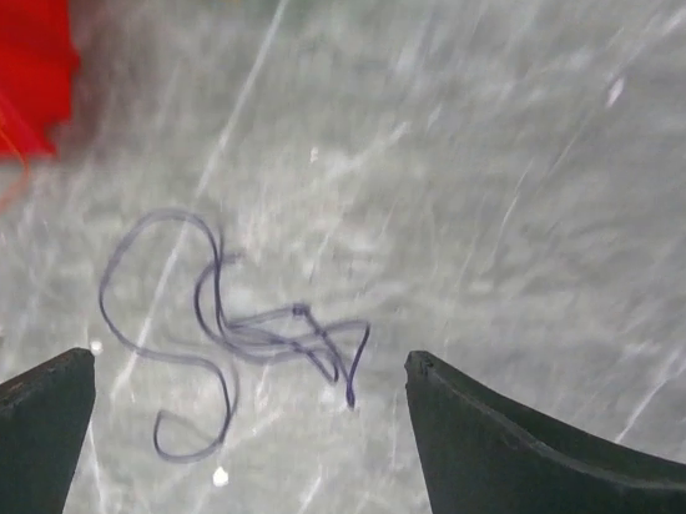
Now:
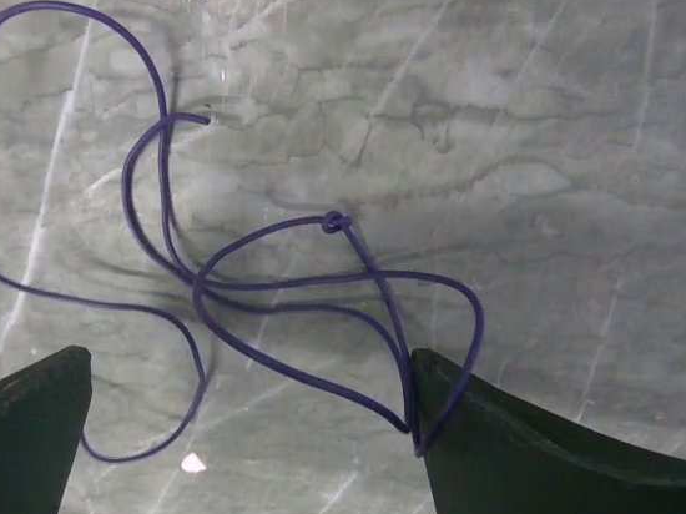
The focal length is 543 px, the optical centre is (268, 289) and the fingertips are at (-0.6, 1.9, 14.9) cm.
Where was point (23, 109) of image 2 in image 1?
[151, 258]
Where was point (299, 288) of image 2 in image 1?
[284, 348]
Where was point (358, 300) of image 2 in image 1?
[315, 350]
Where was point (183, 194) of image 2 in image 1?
[225, 299]
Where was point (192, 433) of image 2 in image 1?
[221, 452]
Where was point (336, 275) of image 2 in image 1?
[302, 339]
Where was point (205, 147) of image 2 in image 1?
[237, 275]
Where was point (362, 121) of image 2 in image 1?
[311, 260]
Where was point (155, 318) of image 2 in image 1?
[205, 370]
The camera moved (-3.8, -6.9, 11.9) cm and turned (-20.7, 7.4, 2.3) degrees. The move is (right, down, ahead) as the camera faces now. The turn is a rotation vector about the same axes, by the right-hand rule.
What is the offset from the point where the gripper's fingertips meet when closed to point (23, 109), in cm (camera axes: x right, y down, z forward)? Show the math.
Match in image 1: (151, 258)
Lens distortion: small
With the camera's turn undone = (151, 258) rotated by (20.7, -7.4, -2.3) degrees = (54, 49)
Parallax in y = 49 - 109 = -60 px
Pixels from centre = 49 - 289 = -240 px
Depth = (focal length × move down - pixels from centre × move ahead) / parallax = (543 × (-6.9) - (-240) × 11.9) / (-60) = (-3746.7 - (-2856)) / (-60) = -890.7 / (-60) = 14.8 cm
Right of the camera = (x - centre x) × depth / focal length = (23 - 268) × 14.8 / 543 = -6.7 cm
Down from the camera = (y - centre y) × depth / focal length = (109 - 289) × 14.8 / 543 = -4.9 cm
Offset = (right, down, depth) - fingertips = (-6.7, -4.9, 14.8) - (-0.6, 1.9, 14.9) = (-6.1, -6.8, -0.1) cm
Is that point where the fingertips would close? no
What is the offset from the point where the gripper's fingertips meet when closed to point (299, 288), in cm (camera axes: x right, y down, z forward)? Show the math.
Match in image 1: (284, 348)
Lens distortion: small
With the camera's turn undone = (284, 348) rotated by (20.7, -7.4, -2.3) degrees = (211, 149)
Parallax in y = 149 - 288 = -139 px
Pixels from centre = 149 - 289 = -140 px
Depth = (focal length × move down - pixels from centre × move ahead) / parallax = (543 × (-6.9) - (-140) × 11.9) / (-139) = (-3746.7 - (-1666)) / (-139) = -2080.7 / (-139) = 15.0 cm
Right of the camera = (x - centre x) × depth / focal length = (299 - 268) × 15.0 / 543 = 0.9 cm
Down from the camera = (y - centre y) × depth / focal length = (288 - 289) × 15.0 / 543 = 0.0 cm
Offset = (right, down, depth) - fingertips = (0.9, 0.0, 15.0) - (-0.6, 1.9, 14.9) = (1.5, -1.9, 0.1) cm
Is that point where the fingertips would close? maybe
